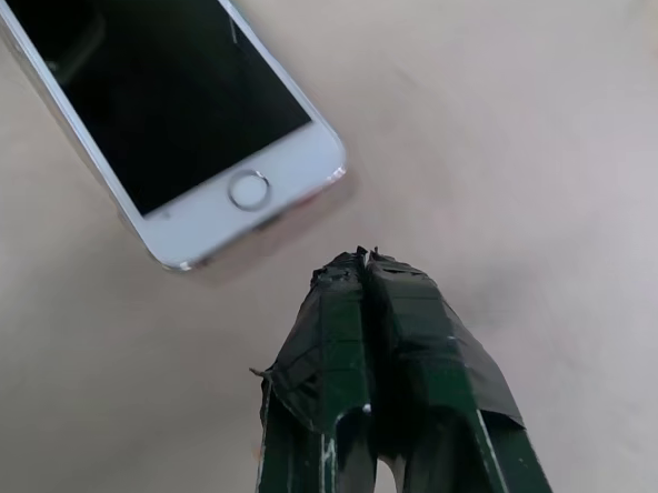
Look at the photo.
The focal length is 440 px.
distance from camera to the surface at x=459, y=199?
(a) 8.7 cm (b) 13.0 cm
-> (b) 13.0 cm
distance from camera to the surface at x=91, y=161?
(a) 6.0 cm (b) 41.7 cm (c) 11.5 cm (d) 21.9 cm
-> (c) 11.5 cm
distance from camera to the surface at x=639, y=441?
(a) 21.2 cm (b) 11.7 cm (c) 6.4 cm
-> (b) 11.7 cm
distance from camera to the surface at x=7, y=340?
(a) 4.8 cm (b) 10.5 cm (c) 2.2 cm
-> (b) 10.5 cm
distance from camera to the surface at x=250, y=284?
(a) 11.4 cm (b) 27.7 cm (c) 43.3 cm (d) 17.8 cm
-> (a) 11.4 cm
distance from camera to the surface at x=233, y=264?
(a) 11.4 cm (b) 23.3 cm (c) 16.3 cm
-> (a) 11.4 cm
